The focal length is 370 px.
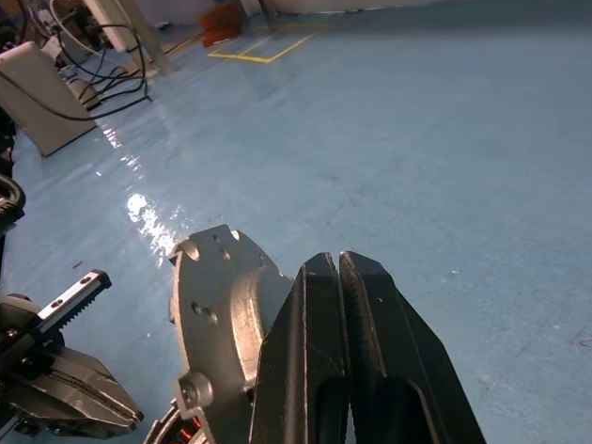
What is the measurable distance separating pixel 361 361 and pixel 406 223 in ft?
0.643

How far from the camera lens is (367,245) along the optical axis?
24.9 cm

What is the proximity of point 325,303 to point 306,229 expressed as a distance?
0.213 metres

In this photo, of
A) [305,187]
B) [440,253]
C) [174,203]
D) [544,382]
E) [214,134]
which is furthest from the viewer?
[214,134]

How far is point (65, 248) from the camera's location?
1.329 feet

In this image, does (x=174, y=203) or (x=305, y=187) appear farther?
(x=174, y=203)

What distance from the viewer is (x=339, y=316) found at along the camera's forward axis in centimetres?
7.0

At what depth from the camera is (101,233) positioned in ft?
1.305

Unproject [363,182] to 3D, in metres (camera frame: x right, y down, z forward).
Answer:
(0.055, -0.032, 0.299)

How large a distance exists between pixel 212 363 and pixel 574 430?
147 millimetres

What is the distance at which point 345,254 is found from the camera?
9.5 centimetres

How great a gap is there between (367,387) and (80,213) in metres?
0.485

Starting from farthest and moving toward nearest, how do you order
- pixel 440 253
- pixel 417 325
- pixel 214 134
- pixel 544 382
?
pixel 214 134 > pixel 440 253 > pixel 544 382 > pixel 417 325

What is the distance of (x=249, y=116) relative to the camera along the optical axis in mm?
482

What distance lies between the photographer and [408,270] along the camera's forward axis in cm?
22.1

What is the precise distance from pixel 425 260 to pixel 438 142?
12.5 cm

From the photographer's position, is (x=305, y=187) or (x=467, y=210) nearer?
(x=467, y=210)

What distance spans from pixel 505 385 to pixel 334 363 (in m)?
0.138

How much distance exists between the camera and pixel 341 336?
0.066 metres

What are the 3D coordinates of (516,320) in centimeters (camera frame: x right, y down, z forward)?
(10.8, 4.8, 17.9)

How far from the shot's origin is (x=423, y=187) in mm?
268

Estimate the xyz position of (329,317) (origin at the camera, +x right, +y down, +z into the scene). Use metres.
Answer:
(0.006, 0.018, 0.069)

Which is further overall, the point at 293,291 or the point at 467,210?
the point at 467,210
